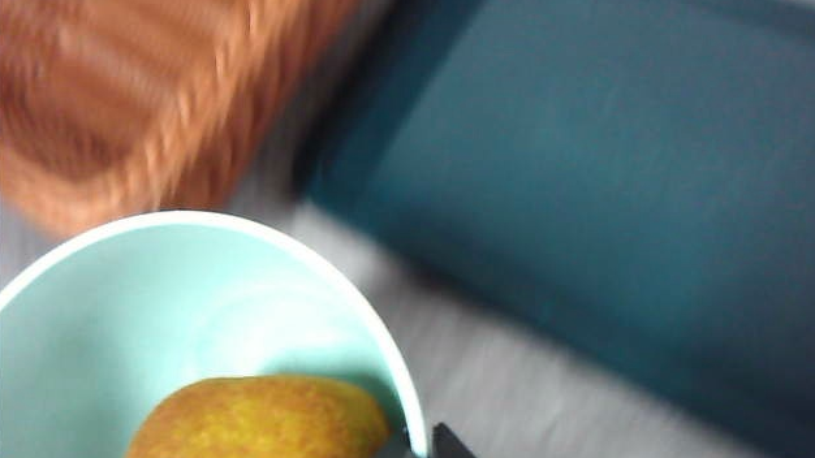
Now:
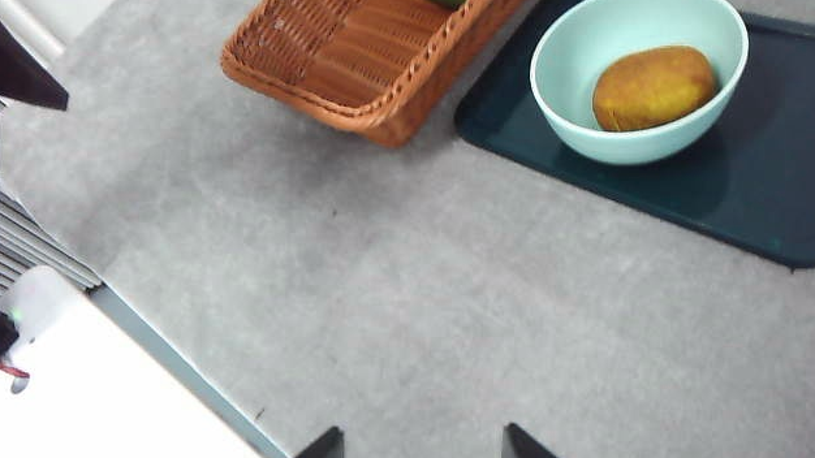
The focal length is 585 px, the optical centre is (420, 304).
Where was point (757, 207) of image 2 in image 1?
[802, 387]
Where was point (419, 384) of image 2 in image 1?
out of view
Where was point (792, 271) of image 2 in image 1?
out of view
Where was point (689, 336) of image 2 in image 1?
out of view
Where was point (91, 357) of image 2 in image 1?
out of view
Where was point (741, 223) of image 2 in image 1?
[778, 419]
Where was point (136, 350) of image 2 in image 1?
out of view
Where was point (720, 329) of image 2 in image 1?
out of view
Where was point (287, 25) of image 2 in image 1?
out of view
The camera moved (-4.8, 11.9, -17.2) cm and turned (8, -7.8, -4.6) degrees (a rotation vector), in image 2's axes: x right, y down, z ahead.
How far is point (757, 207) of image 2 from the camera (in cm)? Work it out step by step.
Match in image 1: (802, 387)
Lens distortion: small
Corrected for the turn = (802, 387) rotated by (-8, 7.8, 4.6) degrees = (932, 526)
Parallax in y = 526 - 207 = 319 px
Pixels from centre = 526 - 304 = 222 px
Depth = (focal length × move down - pixels from centre × move ahead) / parallax = (585 × 11.9 - 222 × (-17.2)) / 319 = (6961.5 - (-3818.4)) / 319 = 10779.9 / 319 = 33.8 cm
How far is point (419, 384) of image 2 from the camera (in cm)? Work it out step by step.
Match in image 1: out of view, so can't triangulate
Estimated depth ≈ 36.3 cm
